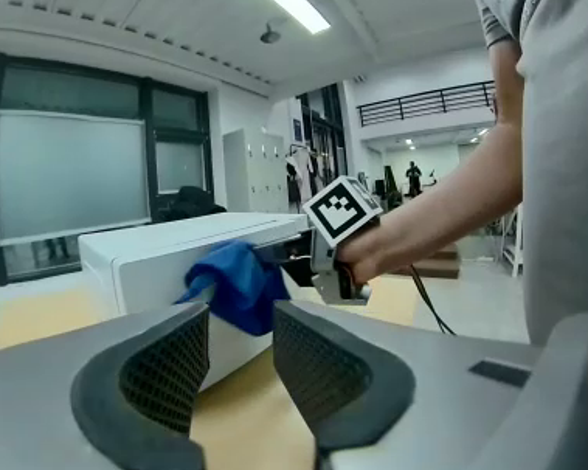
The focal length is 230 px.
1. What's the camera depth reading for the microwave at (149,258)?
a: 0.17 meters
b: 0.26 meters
b: 0.26 meters
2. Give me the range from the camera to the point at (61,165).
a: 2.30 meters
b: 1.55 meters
b: 1.55 meters
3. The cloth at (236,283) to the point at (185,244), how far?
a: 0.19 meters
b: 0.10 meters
b: 0.10 meters
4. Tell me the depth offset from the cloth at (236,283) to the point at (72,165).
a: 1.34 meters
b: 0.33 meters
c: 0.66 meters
a: 1.34 meters
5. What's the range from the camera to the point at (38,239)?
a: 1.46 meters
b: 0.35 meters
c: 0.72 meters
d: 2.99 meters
a: 1.46 meters
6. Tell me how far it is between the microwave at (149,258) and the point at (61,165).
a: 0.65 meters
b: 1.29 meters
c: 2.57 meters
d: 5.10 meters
c: 2.57 meters
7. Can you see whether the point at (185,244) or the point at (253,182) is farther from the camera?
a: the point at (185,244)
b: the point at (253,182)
b: the point at (253,182)
